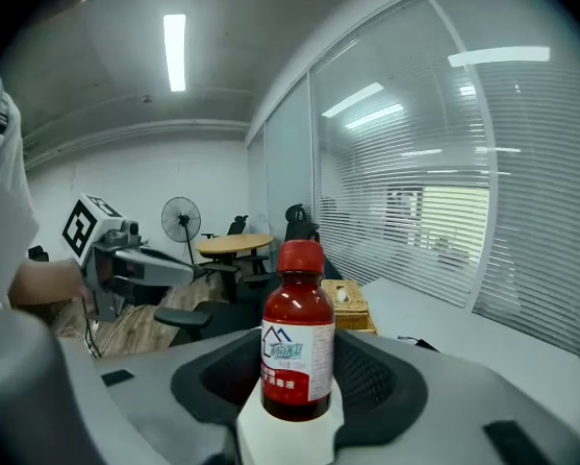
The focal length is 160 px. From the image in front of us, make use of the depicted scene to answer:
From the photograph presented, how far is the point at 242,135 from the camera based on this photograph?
9.016ft

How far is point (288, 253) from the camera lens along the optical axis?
10.6 cm

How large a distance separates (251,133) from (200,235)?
1.919 metres

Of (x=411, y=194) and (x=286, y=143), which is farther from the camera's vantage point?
(x=286, y=143)

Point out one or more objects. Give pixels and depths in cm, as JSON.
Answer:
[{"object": "small bottle", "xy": [298, 344], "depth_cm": 7.9}]

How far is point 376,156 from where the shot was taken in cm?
71.0

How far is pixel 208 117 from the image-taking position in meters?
2.401

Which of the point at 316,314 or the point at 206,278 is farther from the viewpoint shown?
the point at 206,278

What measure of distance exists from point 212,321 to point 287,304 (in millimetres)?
997

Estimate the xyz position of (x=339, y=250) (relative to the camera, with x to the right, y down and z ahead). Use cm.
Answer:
(33.1, 11.9, 101.0)

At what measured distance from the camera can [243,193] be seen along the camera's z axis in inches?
114.35

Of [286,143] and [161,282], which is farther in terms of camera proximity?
[286,143]

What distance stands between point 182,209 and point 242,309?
6.997ft

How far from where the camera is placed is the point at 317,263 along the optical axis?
103 mm

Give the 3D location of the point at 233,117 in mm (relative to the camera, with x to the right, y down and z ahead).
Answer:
(-1052, -2139, 2577)

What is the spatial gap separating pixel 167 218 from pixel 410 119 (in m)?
3.018

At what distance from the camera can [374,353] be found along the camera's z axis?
58mm

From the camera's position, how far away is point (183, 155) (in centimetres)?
242.8
